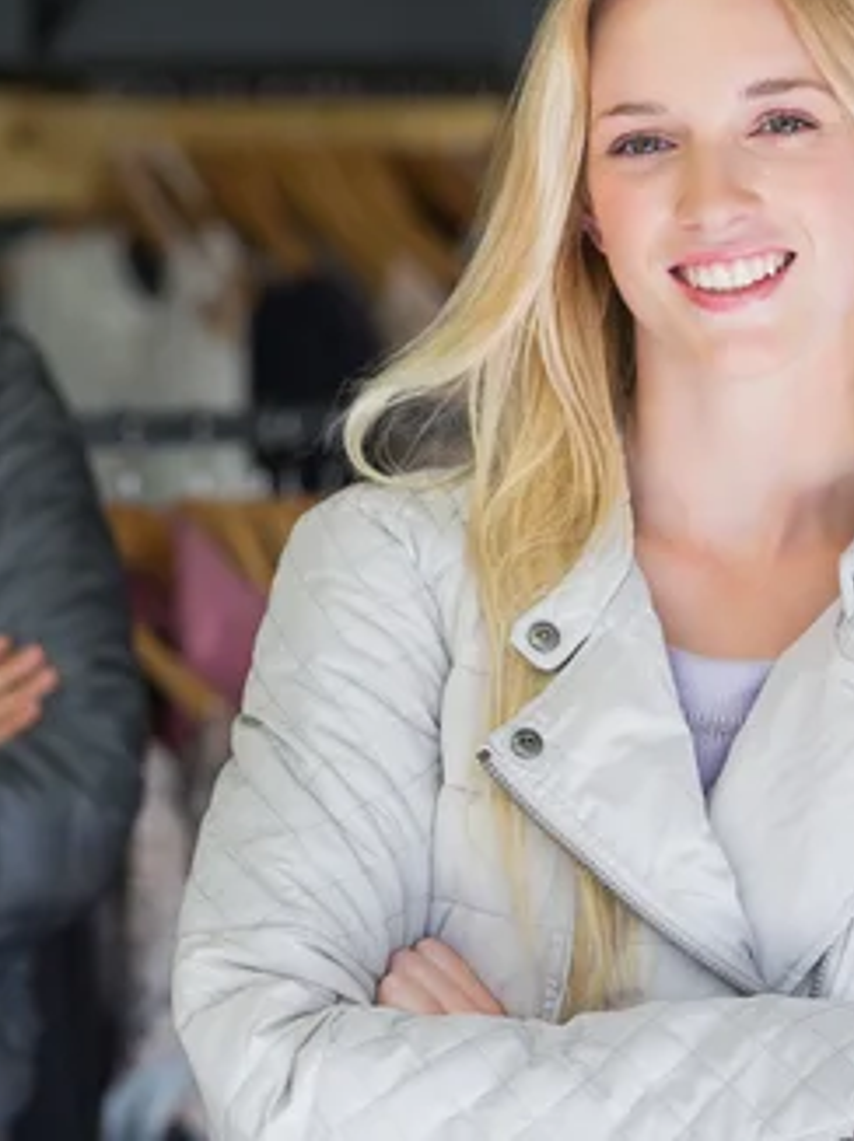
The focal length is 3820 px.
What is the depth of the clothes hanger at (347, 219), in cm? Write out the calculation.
Edge pixels: (282, 155), (385, 276)
Real size ~ 19.9 cm
Size in pixels = sqrt((385 - 282)**2 + (276 - 155)**2) = 159 px
Depth = focal length * real size / size in pixels = 3820 * 19.9 / 159 = 478.1 cm
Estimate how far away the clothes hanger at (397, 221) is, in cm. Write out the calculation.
Edge pixels: (348, 152), (445, 288)
Real size ~ 21.1 cm
Size in pixels = sqrt((445 - 348)**2 + (288 - 152)**2) = 167 px
Depth = focal length * real size / size in pixels = 3820 * 21.1 / 167 = 482.6 cm
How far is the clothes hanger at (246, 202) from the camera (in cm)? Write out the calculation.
Edge pixels: (227, 146), (297, 273)
Real size ~ 18.2 cm
Size in pixels = sqrt((297 - 227)**2 + (273 - 146)**2) = 145 px
Depth = focal length * real size / size in pixels = 3820 * 18.2 / 145 = 479.5 cm
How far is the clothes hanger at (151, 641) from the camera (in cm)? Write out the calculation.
Edge pixels: (132, 506), (193, 723)
Real size ~ 21.7 cm
Size in pixels = sqrt((193 - 132)**2 + (723 - 506)**2) = 225 px
Depth = focal length * real size / size in pixels = 3820 * 21.7 / 225 = 368.4 cm
